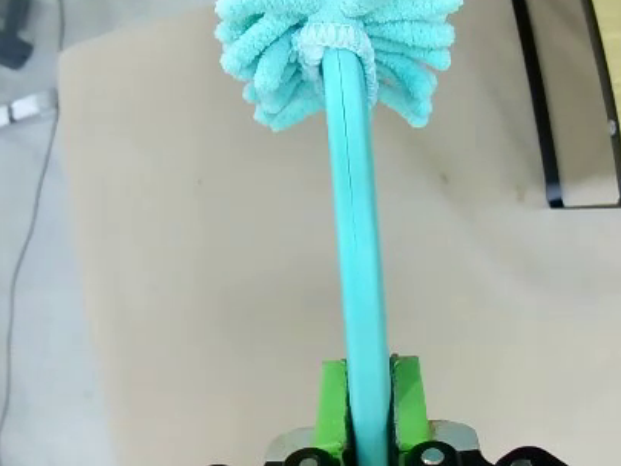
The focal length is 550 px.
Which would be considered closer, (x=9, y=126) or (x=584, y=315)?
(x=584, y=315)

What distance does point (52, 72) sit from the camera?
60.02 inches

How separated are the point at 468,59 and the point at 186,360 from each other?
0.332 metres

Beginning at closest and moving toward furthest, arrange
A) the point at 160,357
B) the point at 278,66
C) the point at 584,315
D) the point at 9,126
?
1. the point at 278,66
2. the point at 584,315
3. the point at 160,357
4. the point at 9,126

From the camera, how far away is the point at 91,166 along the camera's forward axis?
0.461 m

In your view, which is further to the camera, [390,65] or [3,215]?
[3,215]

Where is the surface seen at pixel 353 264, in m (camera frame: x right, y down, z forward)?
(0.010, 0.007, 0.124)

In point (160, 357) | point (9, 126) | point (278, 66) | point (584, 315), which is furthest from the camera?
point (9, 126)

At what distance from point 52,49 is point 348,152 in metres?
1.706

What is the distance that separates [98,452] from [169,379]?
50.13 inches

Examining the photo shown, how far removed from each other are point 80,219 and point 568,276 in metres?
0.408

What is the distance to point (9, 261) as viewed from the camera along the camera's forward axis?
1540mm

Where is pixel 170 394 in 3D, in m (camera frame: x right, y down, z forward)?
(-0.121, 0.138, 0.453)

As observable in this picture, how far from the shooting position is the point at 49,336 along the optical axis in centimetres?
151.2

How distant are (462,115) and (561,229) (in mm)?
114

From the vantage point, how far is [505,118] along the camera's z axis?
0.394m

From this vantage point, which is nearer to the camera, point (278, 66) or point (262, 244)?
point (278, 66)

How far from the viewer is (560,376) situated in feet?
1.283

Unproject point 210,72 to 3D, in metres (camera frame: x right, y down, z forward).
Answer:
(-0.082, -0.131, 0.436)

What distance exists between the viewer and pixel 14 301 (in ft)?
5.050

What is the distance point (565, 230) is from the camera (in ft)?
1.272

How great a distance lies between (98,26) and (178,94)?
1278mm

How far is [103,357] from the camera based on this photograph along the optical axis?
0.464 m
